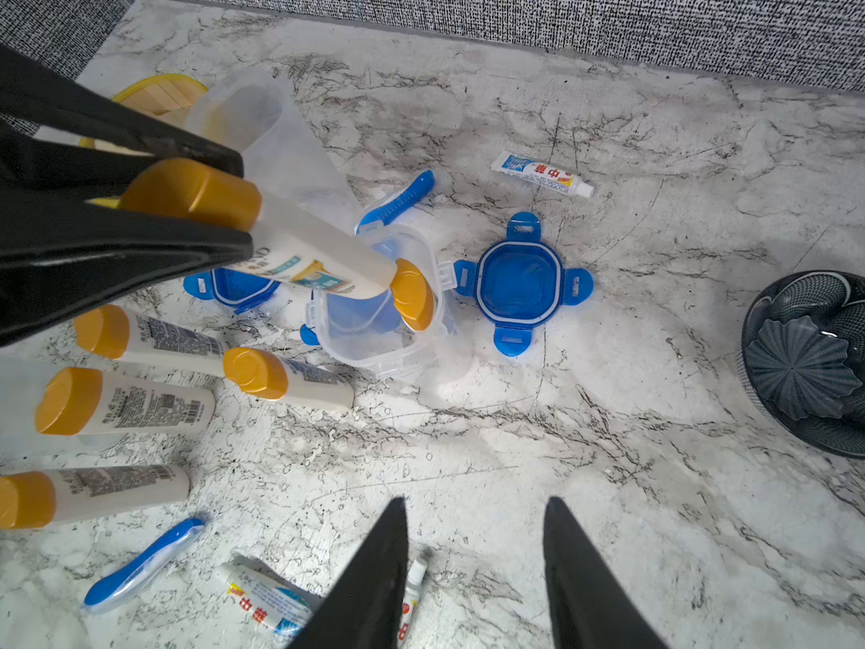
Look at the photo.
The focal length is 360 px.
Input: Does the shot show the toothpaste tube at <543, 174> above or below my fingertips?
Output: above
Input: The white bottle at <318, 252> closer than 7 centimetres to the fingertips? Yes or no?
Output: no
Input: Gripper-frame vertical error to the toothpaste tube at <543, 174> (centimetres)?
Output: up 4.2 centimetres
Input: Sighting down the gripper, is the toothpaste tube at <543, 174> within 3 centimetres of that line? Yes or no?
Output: no
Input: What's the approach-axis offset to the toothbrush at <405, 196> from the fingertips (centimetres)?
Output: 33.3 centimetres
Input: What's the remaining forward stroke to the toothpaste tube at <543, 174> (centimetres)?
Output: 32.8 centimetres
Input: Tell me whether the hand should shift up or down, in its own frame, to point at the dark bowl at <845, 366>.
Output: down
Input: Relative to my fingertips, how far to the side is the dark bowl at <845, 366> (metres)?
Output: right 0.275 metres
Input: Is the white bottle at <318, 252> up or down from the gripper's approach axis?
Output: up
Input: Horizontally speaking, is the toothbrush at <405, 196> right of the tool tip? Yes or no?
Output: no
